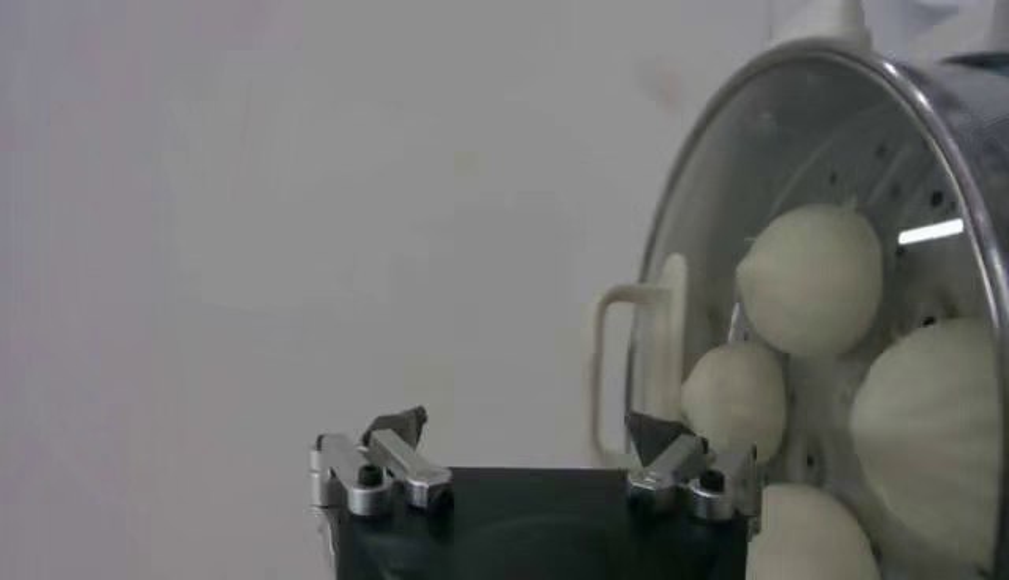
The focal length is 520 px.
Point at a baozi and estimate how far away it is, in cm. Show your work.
Pixel: (812, 281)
Edge pixels: (809, 205), (809, 358)
Apparent span = 358 - 205 = 153 px
Actual span ≈ 7.5 cm
Distance from the camera = focal length * actual span / apparent span = 520 * 7.5 / 153 = 25.5 cm
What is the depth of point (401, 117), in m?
0.61
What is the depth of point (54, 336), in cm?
55.0
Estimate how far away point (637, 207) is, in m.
0.60
